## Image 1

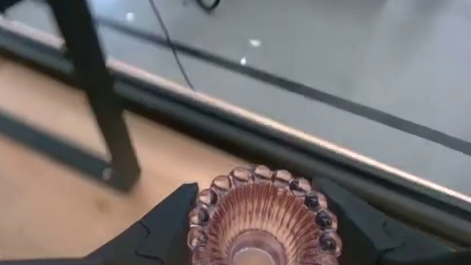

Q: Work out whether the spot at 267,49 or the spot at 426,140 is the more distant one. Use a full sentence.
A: Of the spot at 267,49 and the spot at 426,140, the one with the larger depth is the spot at 267,49.
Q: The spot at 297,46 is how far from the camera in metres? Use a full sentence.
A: The camera is separated from the spot at 297,46 by 1.72 m.
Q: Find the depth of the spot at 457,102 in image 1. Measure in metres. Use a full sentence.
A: The range from the camera to the spot at 457,102 in image 1 is 1.54 m.
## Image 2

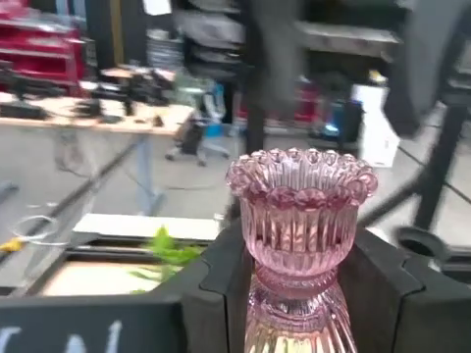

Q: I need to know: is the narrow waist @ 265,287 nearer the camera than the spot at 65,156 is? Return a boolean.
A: true
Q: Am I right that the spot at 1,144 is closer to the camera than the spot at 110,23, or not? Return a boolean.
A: true
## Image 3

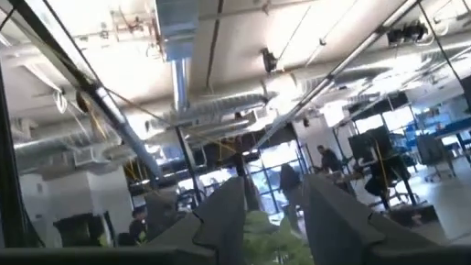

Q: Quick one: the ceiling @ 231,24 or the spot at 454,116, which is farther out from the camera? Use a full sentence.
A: Between the spot at 454,116 and the ceiling @ 231,24, the one lying at greater depth is the spot at 454,116.
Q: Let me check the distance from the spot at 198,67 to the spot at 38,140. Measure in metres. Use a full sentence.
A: The actual distance between the spot at 198,67 and the spot at 38,140 is close to 2.27 m.
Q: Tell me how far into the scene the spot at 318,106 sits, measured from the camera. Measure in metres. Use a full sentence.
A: The distance between the lens and the spot at 318,106 is 5.28 m.
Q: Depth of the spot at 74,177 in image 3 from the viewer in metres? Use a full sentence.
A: The spot at 74,177 in image 3 appears at a camera distance of 4.98 m.
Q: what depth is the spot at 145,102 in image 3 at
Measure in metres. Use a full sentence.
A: The camera is separated from the spot at 145,102 in image 3 by 4.45 m.
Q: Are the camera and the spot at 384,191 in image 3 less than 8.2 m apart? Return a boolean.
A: true
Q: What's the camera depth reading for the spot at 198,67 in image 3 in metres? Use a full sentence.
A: The camera's distance to the spot at 198,67 in image 3 comes out to 4.01 m.
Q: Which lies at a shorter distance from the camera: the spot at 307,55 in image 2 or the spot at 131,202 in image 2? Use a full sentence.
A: Between the spot at 131,202 in image 2 and the spot at 307,55 in image 2, the nearer to the camera turns out to be the spot at 307,55 in image 2.
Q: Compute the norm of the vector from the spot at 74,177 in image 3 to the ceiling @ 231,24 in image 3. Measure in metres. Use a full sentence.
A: Measured in 3D, the distance from the spot at 74,177 in image 3 to the ceiling @ 231,24 in image 3 is 3.64 m.
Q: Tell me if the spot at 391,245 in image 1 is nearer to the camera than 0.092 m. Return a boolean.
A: true
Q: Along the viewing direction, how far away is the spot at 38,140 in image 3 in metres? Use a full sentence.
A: The spot at 38,140 in image 3 lies at roughly 3.95 m from the camera.
